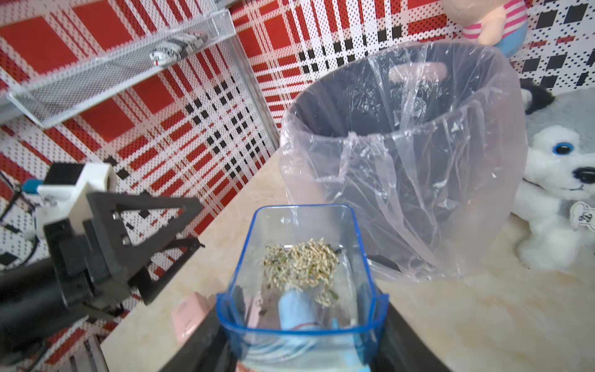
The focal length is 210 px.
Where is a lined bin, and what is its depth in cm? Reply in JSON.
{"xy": [418, 193], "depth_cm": 20.4}
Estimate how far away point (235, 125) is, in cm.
73.7
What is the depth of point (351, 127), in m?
0.379
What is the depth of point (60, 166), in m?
0.205
